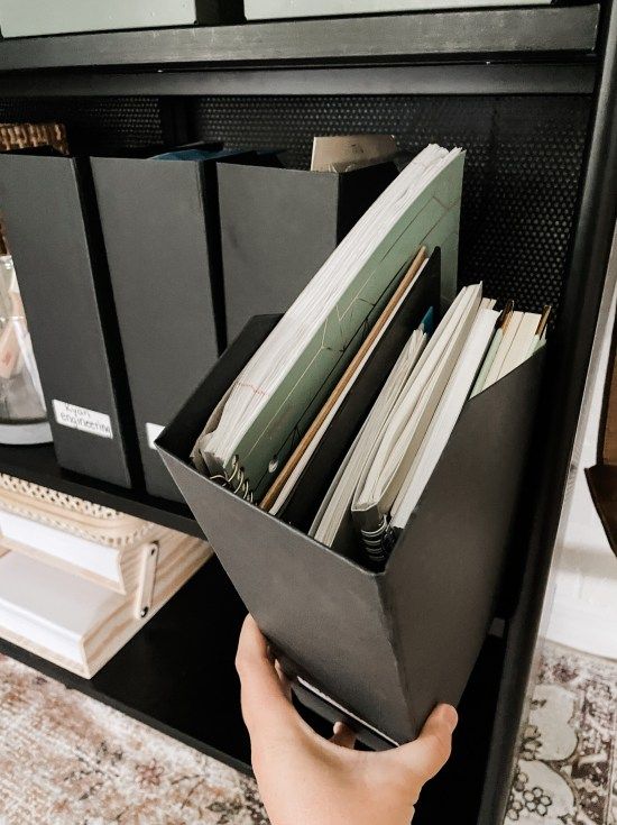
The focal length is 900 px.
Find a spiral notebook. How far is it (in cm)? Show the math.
Position in the image: (331, 323)
Opposite edges: (217, 478), (462, 152)
Size in the image = √((462 - 217)² + (478 - 152)²) = 408 px
Physical size ≈ 25.8 cm
Distance = focal length · physical size / size in the image = 900 · 25.8 / 408 = 56.9 cm
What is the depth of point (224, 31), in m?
0.621
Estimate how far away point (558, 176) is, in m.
0.782
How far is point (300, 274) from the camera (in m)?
0.627
